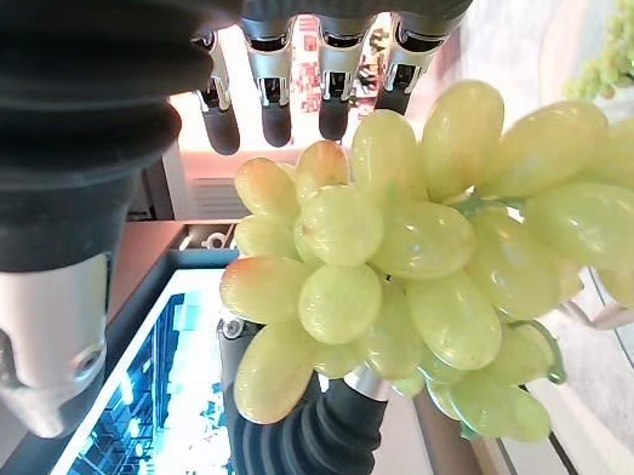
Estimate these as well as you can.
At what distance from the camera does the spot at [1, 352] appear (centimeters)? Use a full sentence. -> The spot at [1, 352] lies at roughly 8.3 cm from the camera.
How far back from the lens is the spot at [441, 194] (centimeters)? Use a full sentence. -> The camera sees the spot at [441, 194] at a depth of 10.9 cm.
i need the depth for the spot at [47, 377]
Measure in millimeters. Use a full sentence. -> The depth of the spot at [47, 377] is 98 mm.
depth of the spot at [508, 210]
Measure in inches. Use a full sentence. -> The spot at [508, 210] is at a depth of 4.2 in.
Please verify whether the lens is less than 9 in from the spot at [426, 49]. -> yes
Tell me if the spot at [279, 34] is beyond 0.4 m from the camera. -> no
